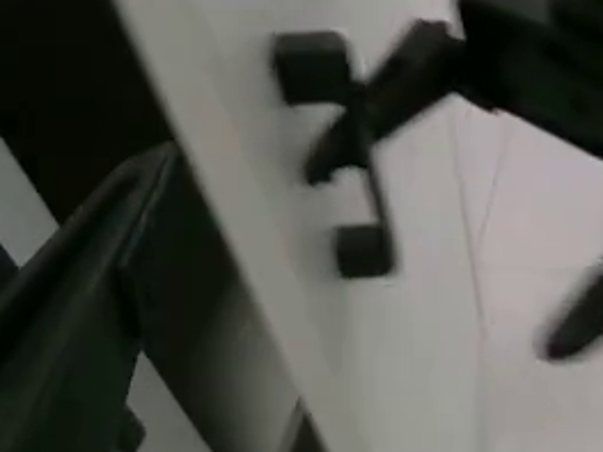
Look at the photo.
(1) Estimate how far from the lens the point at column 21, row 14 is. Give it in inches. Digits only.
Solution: 9.8
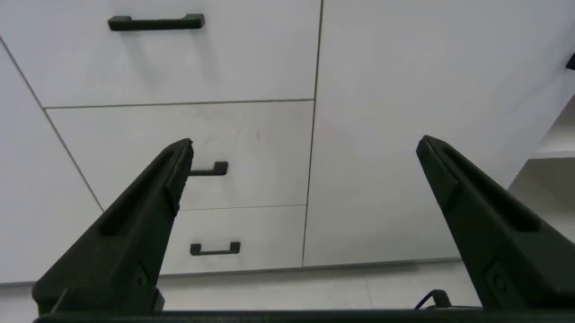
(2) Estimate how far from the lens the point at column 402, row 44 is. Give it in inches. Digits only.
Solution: 14.6
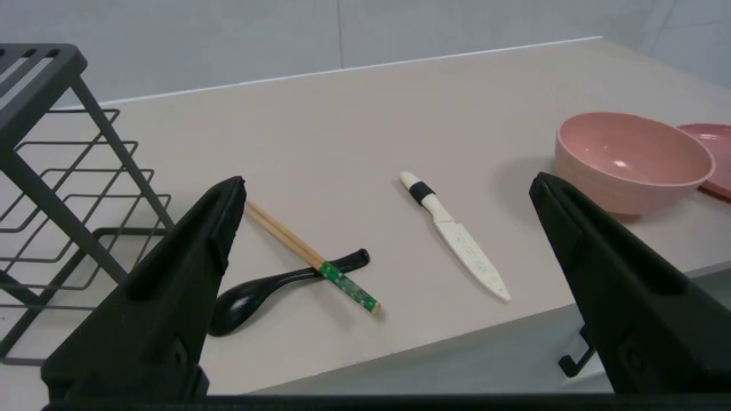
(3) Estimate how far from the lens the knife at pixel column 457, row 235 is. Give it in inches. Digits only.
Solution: 15.4
